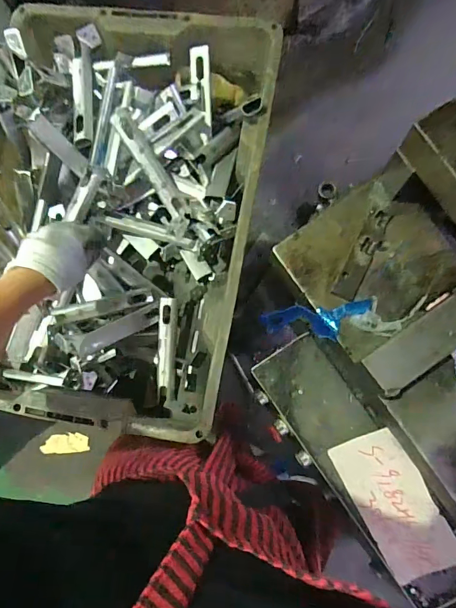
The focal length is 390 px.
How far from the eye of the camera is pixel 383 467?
0.523 m

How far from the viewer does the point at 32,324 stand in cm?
57.3

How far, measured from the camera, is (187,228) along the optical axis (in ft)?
2.060

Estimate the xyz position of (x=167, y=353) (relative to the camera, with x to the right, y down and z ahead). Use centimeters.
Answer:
(-9.4, 7.8, 59.3)

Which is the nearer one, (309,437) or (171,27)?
(309,437)

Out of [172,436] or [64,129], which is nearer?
[172,436]

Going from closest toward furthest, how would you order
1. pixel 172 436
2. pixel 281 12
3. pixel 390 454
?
1. pixel 172 436
2. pixel 390 454
3. pixel 281 12

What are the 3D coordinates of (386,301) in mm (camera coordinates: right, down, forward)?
(187, 2, 491)

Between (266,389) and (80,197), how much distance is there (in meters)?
0.390

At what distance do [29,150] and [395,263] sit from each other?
554 millimetres

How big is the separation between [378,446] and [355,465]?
0.041 m

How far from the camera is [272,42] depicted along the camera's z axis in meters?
0.608

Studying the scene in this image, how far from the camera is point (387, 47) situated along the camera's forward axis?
5.126ft

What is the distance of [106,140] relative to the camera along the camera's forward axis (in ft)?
2.001

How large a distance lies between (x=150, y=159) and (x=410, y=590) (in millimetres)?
700

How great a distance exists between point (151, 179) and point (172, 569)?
549 mm

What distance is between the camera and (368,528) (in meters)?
0.508

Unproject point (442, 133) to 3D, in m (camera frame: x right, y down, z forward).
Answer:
(0.199, -0.155, 0.423)

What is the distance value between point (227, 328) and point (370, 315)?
0.170 m

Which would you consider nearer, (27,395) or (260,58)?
(27,395)

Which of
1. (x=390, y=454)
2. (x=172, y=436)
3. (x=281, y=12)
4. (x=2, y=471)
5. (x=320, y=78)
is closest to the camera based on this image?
(x=172, y=436)

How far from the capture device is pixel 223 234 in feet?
1.998

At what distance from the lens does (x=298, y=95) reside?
160.0cm
